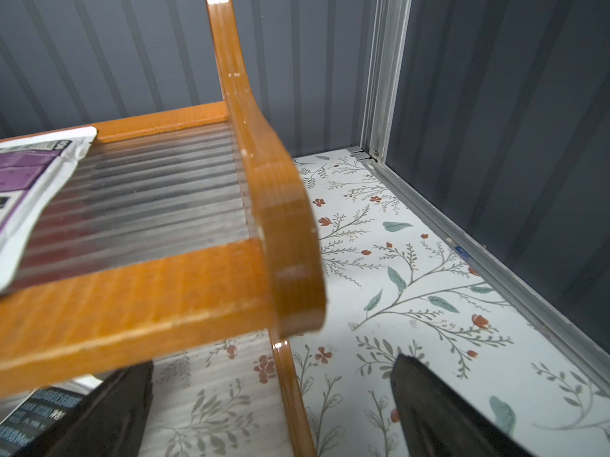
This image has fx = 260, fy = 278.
Operator: Estimate the distance that separates point (228,358) and point (549,303).
Options: 12.3 inches | 7.9 inches | 29.5 inches | 19.1 inches
Robot: 12.3 inches
Operator: Depth ordering question: point (32,112) in front of point (546,136) relative to the camera?
Options: No | Yes
Robot: No
Operator: Please determine how far apart point (9,31) and point (546,136) are.
Options: 24.4 inches | 46.9 inches
Robot: 24.4 inches
Operator: If I'm looking through this camera, how far away is point (312,129)?
Options: 36.7 inches | 18.9 inches
Robot: 18.9 inches
Operator: Camera-wise, point (549,303) or point (299,131), which is closer?
Options: point (299,131) | point (549,303)
Robot: point (549,303)
Operator: distance from camera to point (228,358)?
Options: 7.8 inches | 15.6 inches | 3.9 inches
Robot: 7.8 inches
Operator: Camera distance of point (9,31)?
Options: 22.7 inches | 46.5 inches | 5.4 inches | 11.1 inches
Robot: 11.1 inches
Operator: What's the straight distance from point (312,129) over to point (32,112)?
Options: 12.0 inches | 24.9 inches | 17.3 inches
Robot: 17.3 inches
